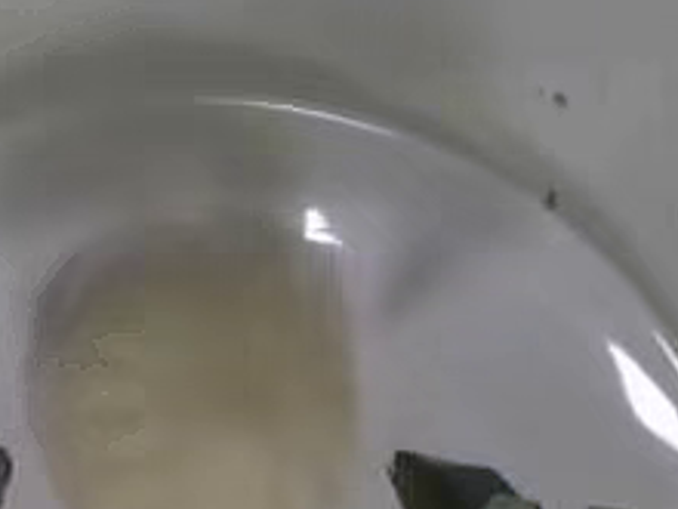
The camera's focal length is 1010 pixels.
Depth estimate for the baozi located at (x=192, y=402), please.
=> 26.6 cm
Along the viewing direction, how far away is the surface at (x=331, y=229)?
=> 28.1 cm
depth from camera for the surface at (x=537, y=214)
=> 29.8 cm
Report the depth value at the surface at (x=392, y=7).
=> 29.5 cm
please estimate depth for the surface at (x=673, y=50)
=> 32.3 cm
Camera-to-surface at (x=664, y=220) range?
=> 31.8 cm
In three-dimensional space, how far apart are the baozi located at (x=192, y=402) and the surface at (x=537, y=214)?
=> 11.1 cm
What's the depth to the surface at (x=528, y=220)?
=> 29.7 cm
